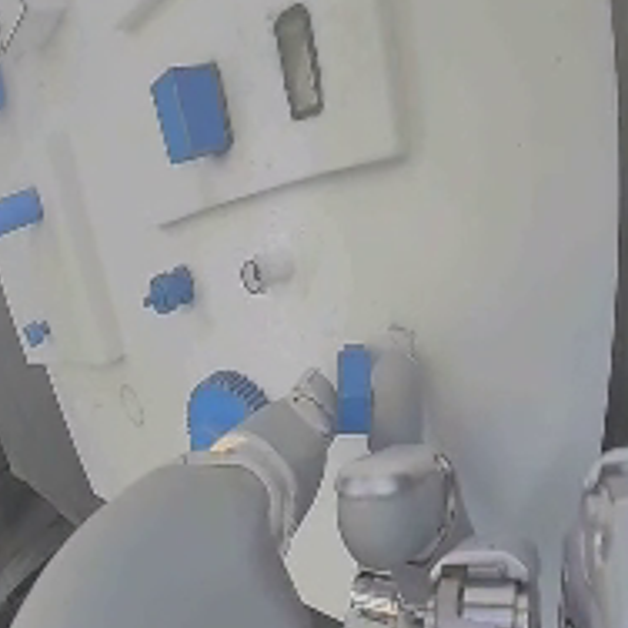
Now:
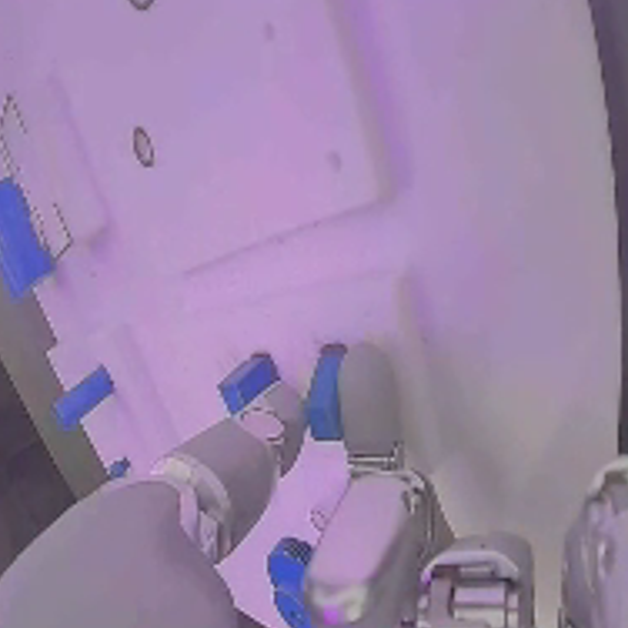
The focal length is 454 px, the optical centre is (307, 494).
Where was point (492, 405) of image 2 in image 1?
[473, 69]
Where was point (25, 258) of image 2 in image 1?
out of view
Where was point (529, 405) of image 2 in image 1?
[516, 59]
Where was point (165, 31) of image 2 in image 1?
out of view
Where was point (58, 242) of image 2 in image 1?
[12, 24]
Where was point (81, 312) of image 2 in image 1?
[23, 144]
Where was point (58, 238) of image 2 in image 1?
[13, 22]
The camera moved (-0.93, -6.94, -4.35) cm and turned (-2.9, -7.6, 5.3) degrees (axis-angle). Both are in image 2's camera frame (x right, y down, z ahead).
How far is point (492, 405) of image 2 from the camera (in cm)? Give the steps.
In image 1: (473, 69)
Lens distortion: too large to triangulate
Depth ~ 12.0 cm
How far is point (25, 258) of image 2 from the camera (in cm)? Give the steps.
In image 1: out of view, so can't triangulate
Depth ~ 24.5 cm
